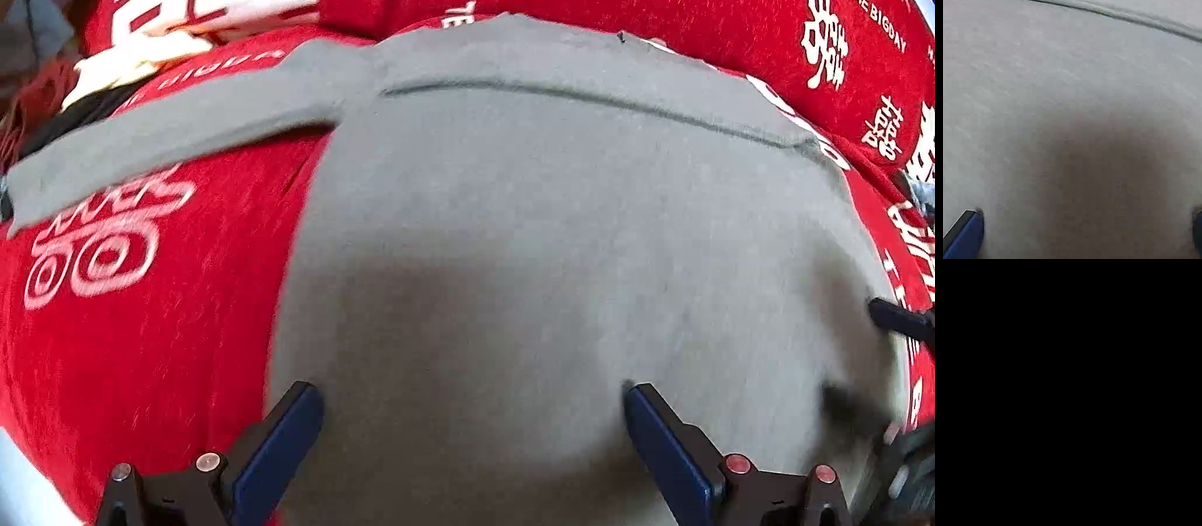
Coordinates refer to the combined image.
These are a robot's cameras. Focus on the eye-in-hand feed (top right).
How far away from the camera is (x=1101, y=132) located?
0.14 metres

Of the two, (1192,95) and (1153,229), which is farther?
(1192,95)

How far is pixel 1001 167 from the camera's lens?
0.13 meters

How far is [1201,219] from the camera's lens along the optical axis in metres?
0.10

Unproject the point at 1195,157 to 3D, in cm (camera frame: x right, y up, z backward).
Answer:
(6.7, -1.5, -12.4)

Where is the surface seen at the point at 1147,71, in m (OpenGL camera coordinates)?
(0.048, 0.037, -0.153)

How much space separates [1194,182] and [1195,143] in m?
0.02

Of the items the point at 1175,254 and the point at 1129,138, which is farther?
the point at 1129,138

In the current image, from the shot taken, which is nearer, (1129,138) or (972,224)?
(972,224)

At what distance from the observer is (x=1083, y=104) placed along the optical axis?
0.15 m

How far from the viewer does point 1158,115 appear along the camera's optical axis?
138mm

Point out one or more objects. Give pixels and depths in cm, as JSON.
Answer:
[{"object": "grey garment", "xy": [1063, 109], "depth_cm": 14.5}]

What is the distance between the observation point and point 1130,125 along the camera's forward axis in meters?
0.14

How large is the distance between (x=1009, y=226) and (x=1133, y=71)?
117mm

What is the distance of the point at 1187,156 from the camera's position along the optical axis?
0.411ft

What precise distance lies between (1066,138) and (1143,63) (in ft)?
0.23

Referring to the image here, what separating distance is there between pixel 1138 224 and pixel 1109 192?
22 mm

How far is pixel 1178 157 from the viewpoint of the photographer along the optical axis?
126mm
